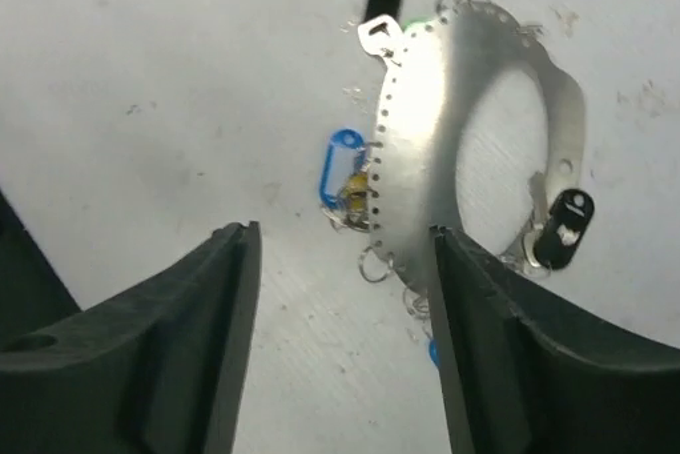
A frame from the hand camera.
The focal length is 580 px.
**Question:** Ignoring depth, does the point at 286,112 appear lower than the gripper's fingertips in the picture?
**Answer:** no

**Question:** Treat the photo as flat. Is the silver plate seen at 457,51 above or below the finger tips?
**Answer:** above

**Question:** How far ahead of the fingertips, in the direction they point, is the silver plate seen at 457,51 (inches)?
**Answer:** 7.9 inches

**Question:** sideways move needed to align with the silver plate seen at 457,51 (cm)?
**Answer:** 6.8 centimetres to the right

